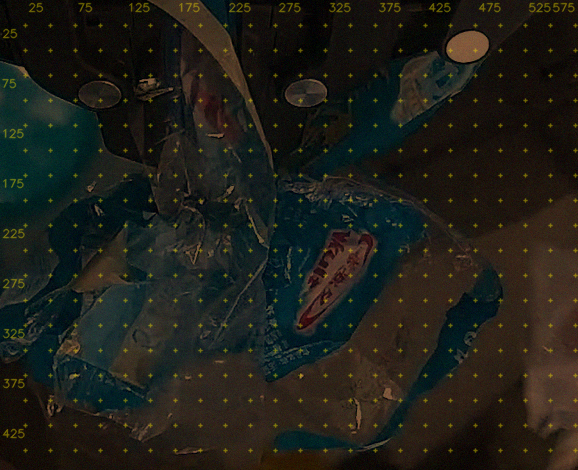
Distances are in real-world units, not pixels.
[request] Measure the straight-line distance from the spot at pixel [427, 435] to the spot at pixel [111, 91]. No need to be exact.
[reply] 142 cm
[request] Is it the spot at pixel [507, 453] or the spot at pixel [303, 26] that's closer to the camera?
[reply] The spot at pixel [303, 26]
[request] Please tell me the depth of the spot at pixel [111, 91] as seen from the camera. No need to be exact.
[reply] 9 cm
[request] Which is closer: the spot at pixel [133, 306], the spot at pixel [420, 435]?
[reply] The spot at pixel [133, 306]
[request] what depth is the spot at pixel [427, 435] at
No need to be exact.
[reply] 133 cm
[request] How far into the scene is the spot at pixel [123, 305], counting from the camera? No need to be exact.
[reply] 12 cm
